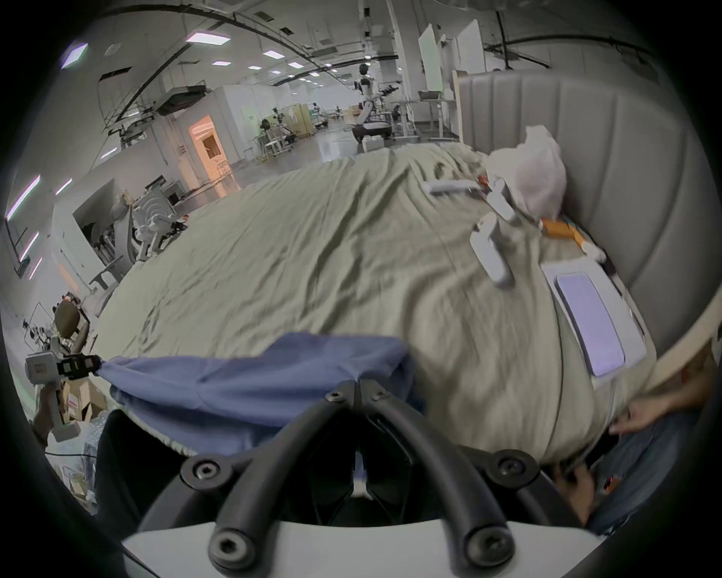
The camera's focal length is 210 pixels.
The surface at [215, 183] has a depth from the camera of 467.4cm.
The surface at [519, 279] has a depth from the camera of 26.3cm.
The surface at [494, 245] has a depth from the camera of 28.1cm.
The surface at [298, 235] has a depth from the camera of 45.3cm.
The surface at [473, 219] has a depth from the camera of 37.6cm.
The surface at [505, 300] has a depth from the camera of 24.7cm.
